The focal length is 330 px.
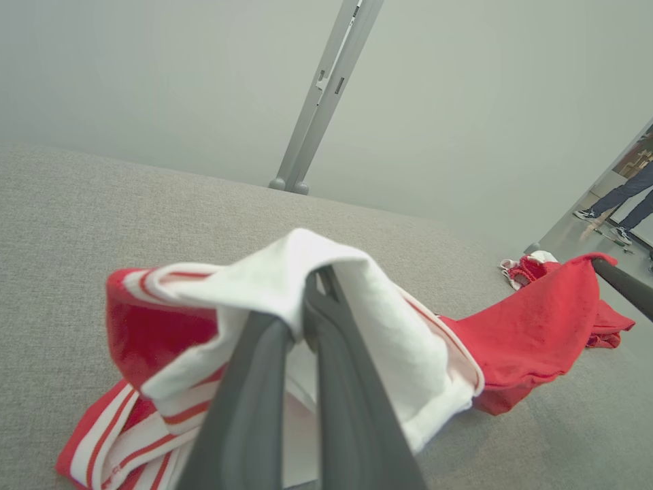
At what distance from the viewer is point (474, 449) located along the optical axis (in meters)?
0.29

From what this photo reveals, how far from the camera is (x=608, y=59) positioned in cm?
93.6

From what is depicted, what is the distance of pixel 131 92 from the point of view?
1.885 ft

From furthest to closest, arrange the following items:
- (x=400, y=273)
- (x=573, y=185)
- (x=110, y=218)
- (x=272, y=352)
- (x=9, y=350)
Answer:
(x=573, y=185) → (x=400, y=273) → (x=110, y=218) → (x=9, y=350) → (x=272, y=352)

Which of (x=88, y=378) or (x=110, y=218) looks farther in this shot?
(x=110, y=218)

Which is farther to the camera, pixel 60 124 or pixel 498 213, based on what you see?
pixel 498 213

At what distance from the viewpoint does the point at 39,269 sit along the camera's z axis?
223mm

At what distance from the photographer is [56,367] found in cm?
18.5

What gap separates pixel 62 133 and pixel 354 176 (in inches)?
26.22

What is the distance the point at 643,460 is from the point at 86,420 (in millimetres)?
552

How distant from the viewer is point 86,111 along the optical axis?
564 millimetres

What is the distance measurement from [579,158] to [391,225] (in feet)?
3.29

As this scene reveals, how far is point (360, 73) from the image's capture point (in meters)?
0.72

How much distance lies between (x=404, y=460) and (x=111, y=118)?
2.424 ft

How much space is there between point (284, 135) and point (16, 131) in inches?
20.64

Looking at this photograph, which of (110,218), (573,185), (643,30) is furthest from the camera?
(573,185)

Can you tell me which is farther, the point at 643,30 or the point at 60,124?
the point at 643,30

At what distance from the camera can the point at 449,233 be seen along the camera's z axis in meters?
0.63

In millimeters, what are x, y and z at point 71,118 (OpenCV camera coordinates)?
(-479, -239, 561)

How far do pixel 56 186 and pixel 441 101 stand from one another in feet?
2.73

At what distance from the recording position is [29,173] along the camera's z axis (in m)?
0.30

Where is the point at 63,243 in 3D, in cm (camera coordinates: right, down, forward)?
(-21.6, -0.1, 24.9)

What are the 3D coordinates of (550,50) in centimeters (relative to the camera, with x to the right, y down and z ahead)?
(56.0, -48.8, 85.4)
